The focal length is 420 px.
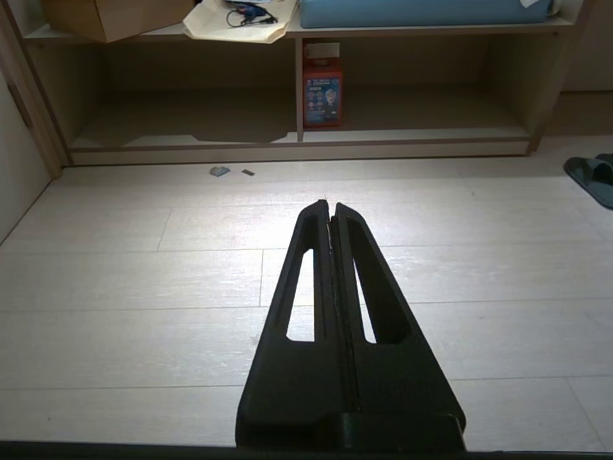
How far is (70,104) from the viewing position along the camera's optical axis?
1413 mm

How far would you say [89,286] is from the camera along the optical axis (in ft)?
3.31

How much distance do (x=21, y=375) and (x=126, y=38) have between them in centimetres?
91.1

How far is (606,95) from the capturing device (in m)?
1.85

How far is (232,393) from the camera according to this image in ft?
2.61

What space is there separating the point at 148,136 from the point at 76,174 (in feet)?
0.90

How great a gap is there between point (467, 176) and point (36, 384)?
130.7cm

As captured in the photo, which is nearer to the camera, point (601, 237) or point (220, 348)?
point (220, 348)

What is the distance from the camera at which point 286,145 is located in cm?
141.3

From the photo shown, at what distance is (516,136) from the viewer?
1439 mm

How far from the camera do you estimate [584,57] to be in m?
1.77

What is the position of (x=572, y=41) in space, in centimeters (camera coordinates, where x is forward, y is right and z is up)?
(123.5, 77.7, 55.1)

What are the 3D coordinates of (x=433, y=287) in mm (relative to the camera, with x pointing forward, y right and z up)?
(1005, 305, -138)

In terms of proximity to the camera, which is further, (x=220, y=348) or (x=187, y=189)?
(x=187, y=189)

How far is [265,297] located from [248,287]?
0.176 ft

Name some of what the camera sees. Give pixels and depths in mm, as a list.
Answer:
- shoe shelf (298, 154): 1438 mm
- slippers (608, 182): 1320 mm

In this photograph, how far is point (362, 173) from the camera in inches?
54.93

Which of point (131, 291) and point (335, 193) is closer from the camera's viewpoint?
point (131, 291)
